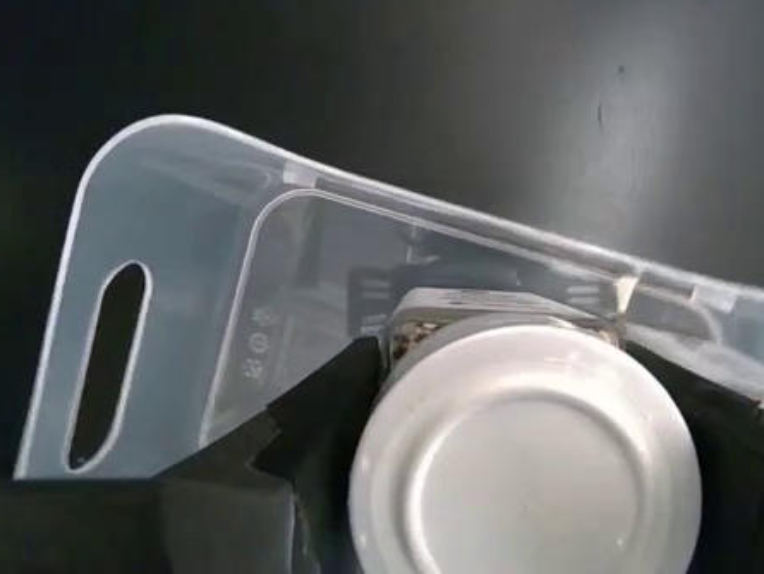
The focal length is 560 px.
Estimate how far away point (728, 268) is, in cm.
19.6
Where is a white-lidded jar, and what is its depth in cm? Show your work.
Position in the image: (524, 451)
Endpoints: (364, 431), (689, 431)
Size in the image = 689 − 364 = 325 px
Physical size ≈ 4.2 cm
Distance = focal length × physical size ÷ size in the image = 560 × 4.2 ÷ 325 = 7.2 cm
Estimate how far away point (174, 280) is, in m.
0.161
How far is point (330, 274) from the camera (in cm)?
20.2
